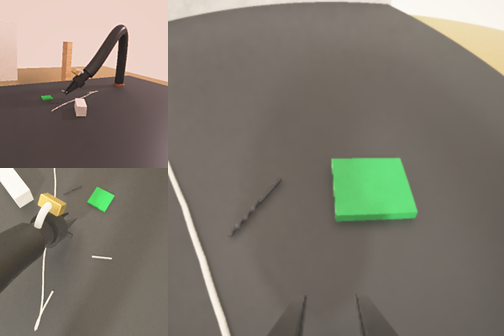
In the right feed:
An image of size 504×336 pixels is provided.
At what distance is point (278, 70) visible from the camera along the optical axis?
13.97 inches

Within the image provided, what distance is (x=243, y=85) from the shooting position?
0.321 meters

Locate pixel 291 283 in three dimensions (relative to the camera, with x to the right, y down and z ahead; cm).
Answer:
(-2.5, 6.5, 14.4)

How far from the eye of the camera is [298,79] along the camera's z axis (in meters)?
0.333

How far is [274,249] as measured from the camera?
0.160 meters

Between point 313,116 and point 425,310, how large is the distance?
0.661ft

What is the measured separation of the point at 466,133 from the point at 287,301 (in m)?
0.232

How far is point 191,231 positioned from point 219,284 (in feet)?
0.141

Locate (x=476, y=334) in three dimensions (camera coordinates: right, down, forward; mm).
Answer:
(80, 93, 120)

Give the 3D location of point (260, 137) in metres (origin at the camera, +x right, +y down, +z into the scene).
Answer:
(-0.069, -0.027, 0.241)

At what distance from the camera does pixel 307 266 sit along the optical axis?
0.153m

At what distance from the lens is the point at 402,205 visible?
0.595 ft

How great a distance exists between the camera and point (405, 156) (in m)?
0.229

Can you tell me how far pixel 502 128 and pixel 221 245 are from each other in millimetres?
306

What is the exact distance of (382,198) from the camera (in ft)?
0.609

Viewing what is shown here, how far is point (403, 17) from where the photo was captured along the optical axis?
684 millimetres
